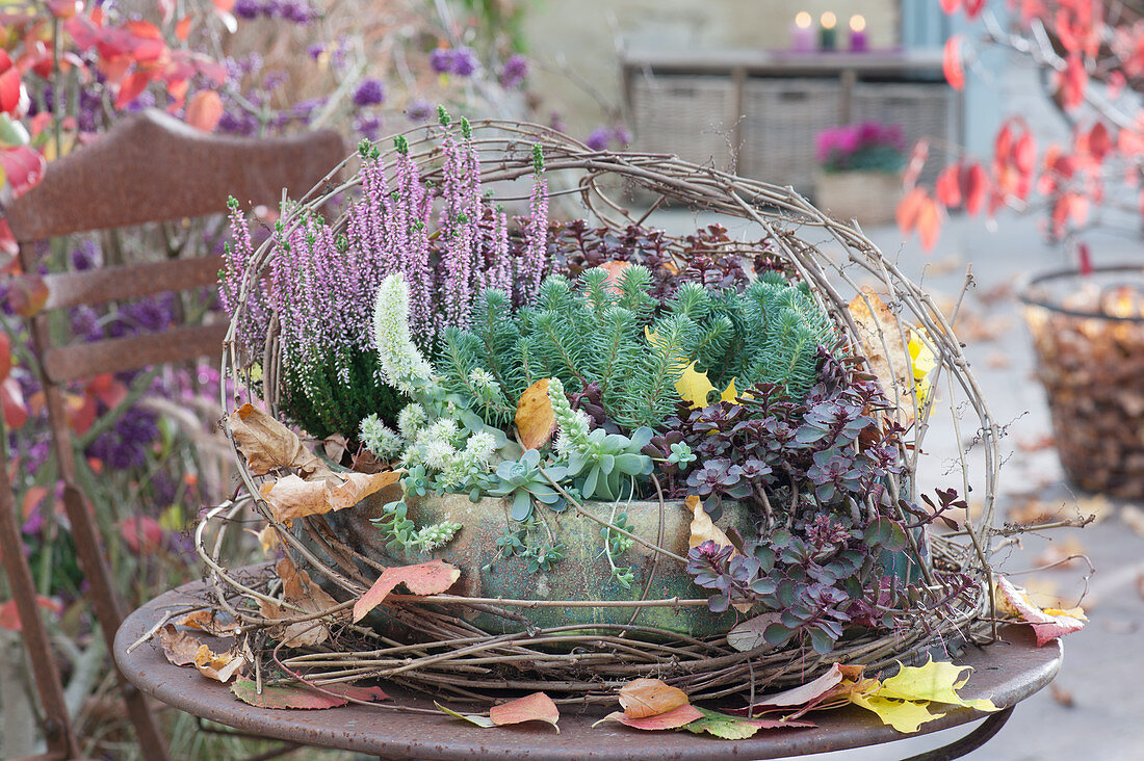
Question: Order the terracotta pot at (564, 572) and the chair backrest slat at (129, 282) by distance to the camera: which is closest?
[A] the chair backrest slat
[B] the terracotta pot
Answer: B

